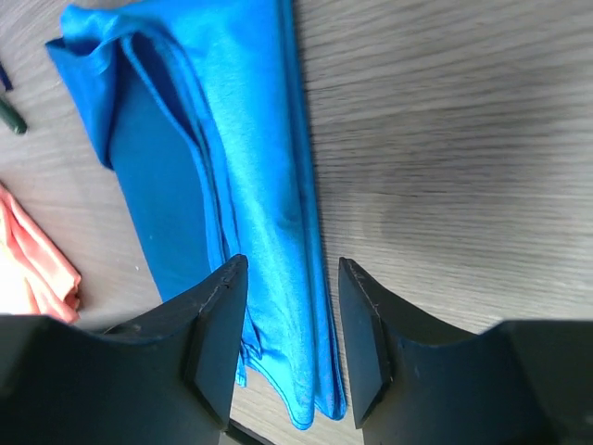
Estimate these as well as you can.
Lining my fingers up with the blue cloth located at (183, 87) takes a sideways move of 50 millimetres left.
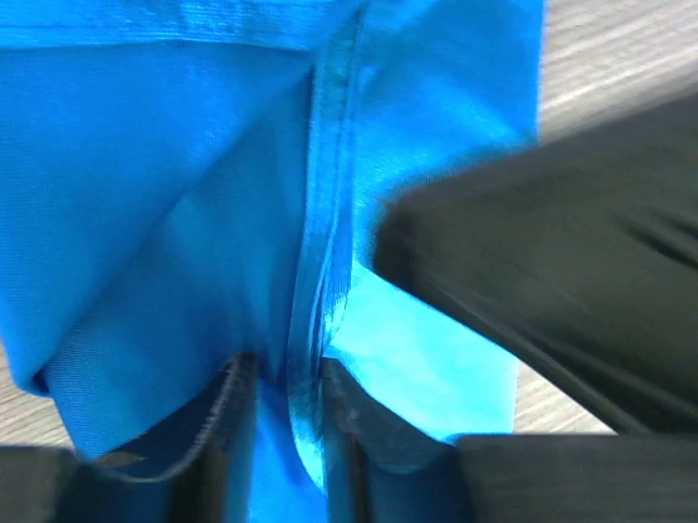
Lining my fingers up with the blue cloth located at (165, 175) takes a sideways move of 29 millimetres left.
